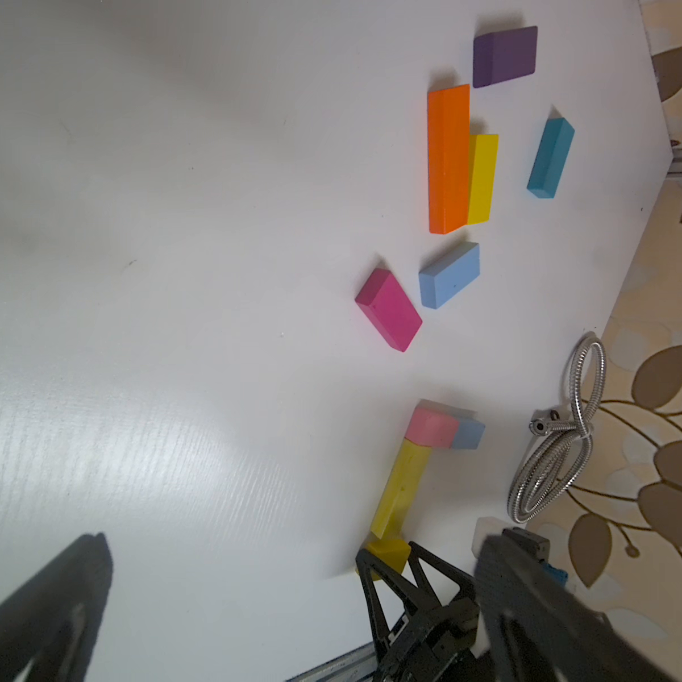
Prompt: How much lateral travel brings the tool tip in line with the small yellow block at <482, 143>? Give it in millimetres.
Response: right: 139

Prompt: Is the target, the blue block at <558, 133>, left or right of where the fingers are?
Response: right

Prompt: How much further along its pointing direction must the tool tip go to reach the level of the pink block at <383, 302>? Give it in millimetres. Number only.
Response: 186

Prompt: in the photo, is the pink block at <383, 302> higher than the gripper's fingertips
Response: yes

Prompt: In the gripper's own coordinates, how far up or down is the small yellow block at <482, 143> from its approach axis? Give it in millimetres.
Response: up: 82

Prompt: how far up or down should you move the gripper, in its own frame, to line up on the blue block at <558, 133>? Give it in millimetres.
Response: up: 89

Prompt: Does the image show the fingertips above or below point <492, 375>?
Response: below

